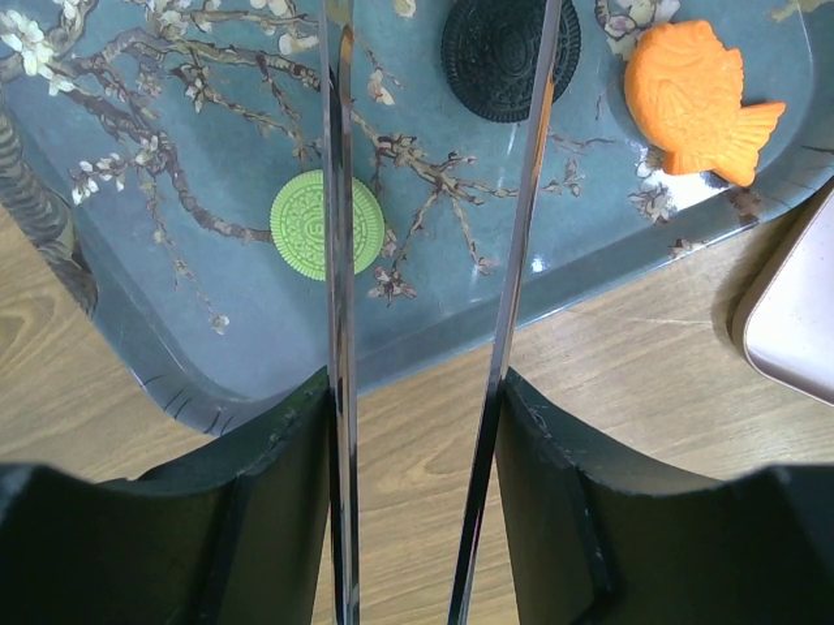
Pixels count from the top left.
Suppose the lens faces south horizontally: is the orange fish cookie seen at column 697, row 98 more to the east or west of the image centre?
west
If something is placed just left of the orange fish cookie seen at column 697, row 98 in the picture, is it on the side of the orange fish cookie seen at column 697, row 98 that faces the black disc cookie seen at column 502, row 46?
yes
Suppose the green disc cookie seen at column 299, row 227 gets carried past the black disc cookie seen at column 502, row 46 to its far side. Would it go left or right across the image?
right
